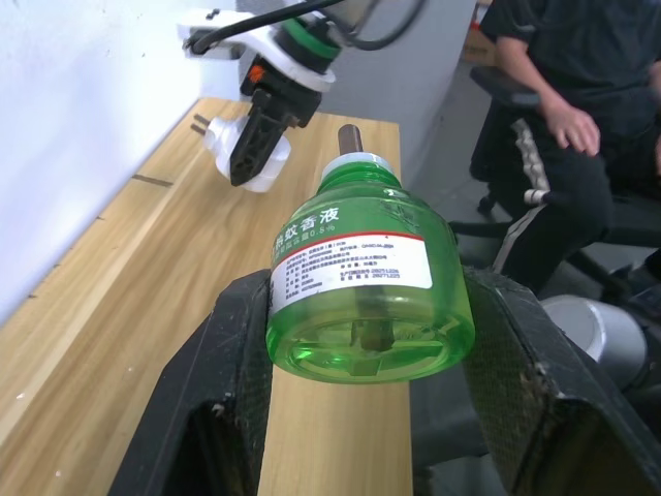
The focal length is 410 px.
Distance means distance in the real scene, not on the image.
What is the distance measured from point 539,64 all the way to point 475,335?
105.9 centimetres

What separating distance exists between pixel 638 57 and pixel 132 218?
3.560 ft

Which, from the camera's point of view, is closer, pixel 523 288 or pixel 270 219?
pixel 523 288

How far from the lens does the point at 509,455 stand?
0.068 meters

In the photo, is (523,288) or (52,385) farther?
(52,385)

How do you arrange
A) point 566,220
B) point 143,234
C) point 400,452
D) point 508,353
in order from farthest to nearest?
1. point 566,220
2. point 143,234
3. point 400,452
4. point 508,353

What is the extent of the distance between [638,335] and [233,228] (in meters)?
0.354

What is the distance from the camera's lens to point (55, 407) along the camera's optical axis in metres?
0.251

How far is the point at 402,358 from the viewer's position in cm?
8.4

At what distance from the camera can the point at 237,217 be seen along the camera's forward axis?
1.297 feet

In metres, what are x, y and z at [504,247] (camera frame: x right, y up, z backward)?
(0.431, -0.002, -1.002)

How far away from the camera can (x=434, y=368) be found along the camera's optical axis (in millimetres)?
87

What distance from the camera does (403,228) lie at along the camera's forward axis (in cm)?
7.6

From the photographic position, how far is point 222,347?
0.215 ft

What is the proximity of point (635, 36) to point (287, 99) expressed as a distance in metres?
0.982

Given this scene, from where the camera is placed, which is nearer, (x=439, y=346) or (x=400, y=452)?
(x=439, y=346)

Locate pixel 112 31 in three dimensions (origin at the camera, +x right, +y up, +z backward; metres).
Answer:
(-0.195, 0.192, -0.361)

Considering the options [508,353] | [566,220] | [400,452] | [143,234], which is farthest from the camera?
[566,220]

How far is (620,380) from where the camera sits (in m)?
0.319

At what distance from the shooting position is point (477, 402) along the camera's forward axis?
0.258 feet

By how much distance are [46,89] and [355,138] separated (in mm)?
289

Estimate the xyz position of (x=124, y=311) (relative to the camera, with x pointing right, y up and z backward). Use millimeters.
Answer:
(-155, -49, -306)
